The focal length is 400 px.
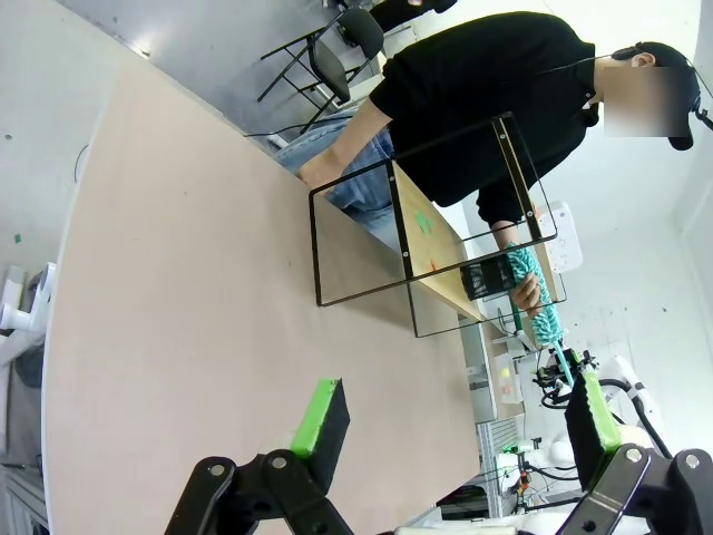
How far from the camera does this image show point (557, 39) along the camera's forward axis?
74.7 cm

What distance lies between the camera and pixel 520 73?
791 millimetres

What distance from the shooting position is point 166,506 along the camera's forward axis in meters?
0.369

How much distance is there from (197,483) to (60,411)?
0.309 metres

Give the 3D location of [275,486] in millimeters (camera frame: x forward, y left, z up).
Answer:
(88, 17, -51)

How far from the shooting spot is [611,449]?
3.26 inches

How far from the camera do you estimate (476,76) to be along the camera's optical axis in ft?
2.666

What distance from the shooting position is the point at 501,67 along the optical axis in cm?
79.0

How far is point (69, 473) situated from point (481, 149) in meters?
1.001

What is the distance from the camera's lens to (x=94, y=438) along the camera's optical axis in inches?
12.45

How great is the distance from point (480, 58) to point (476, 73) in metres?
0.037

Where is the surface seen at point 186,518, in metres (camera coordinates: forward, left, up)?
(0.078, 0.038, -0.057)

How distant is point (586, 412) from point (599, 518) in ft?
0.145

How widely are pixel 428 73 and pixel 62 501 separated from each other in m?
0.972

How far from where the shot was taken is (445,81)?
0.829 metres

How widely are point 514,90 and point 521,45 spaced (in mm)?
114

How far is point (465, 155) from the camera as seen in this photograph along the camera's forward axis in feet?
3.089

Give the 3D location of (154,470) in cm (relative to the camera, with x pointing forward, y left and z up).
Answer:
(37.8, 21.4, -21.6)
